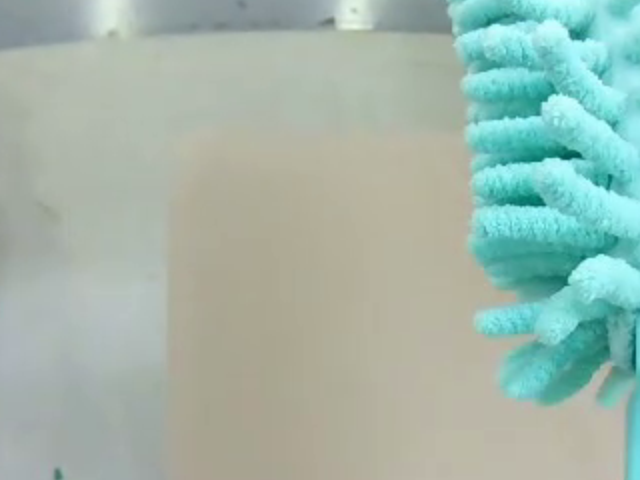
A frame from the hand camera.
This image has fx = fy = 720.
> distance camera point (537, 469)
516 mm.
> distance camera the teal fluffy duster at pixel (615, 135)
139 mm.
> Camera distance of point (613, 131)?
139 mm.
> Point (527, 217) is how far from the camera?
143 mm.
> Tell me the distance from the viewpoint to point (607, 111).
144 mm.
